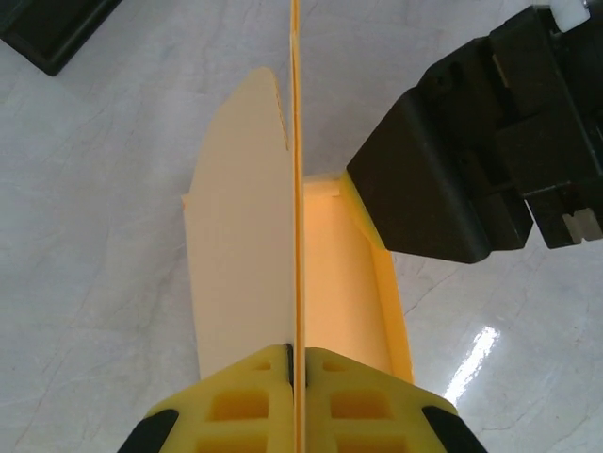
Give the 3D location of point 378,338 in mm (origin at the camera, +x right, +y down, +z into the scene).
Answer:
(49, 66, 219)

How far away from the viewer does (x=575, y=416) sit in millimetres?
218

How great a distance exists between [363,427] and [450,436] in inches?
0.50

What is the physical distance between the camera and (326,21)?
0.23 metres

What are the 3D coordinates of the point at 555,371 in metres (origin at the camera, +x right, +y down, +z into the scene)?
(0.156, 0.086, 0.221)

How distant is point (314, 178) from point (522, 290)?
0.14m

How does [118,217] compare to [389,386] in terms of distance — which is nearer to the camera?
[389,386]

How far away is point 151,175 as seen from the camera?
0.22 m

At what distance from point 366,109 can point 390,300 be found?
0.387 feet

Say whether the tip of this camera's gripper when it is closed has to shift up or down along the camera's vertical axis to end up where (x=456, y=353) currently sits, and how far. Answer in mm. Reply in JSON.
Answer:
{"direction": "down", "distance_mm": 40}

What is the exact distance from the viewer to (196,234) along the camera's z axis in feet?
0.70

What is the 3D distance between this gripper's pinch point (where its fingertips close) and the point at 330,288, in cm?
12.9

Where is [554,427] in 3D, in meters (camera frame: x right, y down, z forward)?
(0.153, 0.118, 0.217)

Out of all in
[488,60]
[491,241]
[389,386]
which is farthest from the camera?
[491,241]

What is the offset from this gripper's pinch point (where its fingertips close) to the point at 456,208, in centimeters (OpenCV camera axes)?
(5.0, -4.1, 2.3)

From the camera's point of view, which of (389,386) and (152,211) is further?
(152,211)

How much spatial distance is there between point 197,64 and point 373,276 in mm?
170

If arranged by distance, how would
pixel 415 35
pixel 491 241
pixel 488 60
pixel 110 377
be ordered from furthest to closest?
pixel 415 35 > pixel 110 377 > pixel 491 241 > pixel 488 60

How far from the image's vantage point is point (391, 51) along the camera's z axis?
0.772 ft

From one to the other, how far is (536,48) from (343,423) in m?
0.09

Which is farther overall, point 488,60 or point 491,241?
point 491,241

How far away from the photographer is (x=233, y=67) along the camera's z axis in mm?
231

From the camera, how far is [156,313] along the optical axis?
217mm

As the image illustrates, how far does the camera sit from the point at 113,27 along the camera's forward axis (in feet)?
0.76

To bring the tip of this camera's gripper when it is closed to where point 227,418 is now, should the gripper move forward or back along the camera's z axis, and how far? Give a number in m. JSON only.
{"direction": "back", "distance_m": 0.024}

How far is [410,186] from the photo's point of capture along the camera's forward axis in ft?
0.40
